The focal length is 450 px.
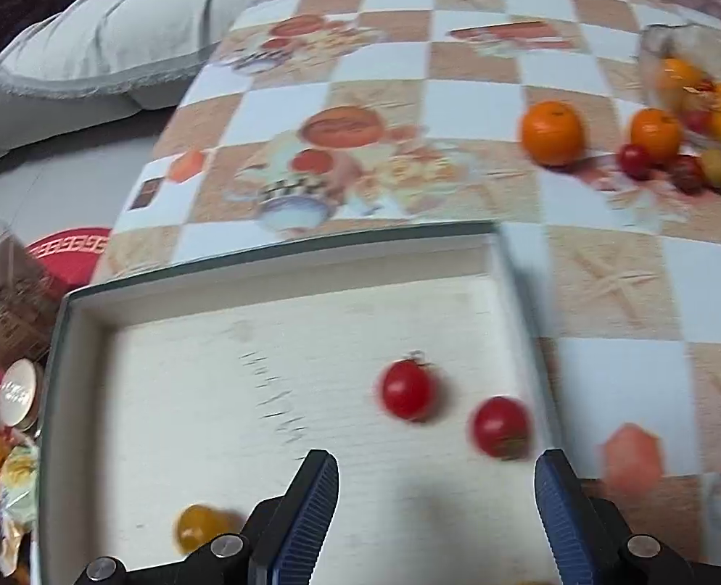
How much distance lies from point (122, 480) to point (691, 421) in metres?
0.262

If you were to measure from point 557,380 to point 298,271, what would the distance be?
121mm

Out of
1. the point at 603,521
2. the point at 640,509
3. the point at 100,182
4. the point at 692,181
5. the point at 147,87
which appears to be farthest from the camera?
the point at 100,182

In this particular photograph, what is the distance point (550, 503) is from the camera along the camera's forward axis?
92mm

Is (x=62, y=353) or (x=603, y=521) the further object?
(x=62, y=353)

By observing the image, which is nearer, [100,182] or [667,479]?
[667,479]

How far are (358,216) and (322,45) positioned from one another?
20.0cm

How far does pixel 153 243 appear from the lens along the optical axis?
24.8 centimetres

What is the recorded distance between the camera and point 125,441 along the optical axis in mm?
184

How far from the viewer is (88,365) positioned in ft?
0.657

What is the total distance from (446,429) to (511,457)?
28 mm

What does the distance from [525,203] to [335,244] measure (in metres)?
0.107

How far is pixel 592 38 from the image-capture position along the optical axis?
1.010ft

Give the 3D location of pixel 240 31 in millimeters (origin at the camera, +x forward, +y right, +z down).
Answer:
(377, -127, -257)

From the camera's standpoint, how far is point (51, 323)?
43.0 centimetres

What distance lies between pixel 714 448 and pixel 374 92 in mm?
291

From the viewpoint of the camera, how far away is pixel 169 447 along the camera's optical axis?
0.179 meters

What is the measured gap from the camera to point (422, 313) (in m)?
0.195

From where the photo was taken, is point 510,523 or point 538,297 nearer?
point 510,523

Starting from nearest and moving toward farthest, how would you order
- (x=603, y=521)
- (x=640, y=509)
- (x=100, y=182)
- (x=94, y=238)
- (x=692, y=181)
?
(x=603, y=521)
(x=640, y=509)
(x=692, y=181)
(x=94, y=238)
(x=100, y=182)

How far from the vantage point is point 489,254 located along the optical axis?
7.43 inches

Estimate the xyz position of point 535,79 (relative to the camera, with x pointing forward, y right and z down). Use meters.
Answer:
(0.279, 0.118, -0.158)

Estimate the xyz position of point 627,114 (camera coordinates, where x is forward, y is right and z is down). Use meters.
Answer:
(0.254, 0.177, -0.131)
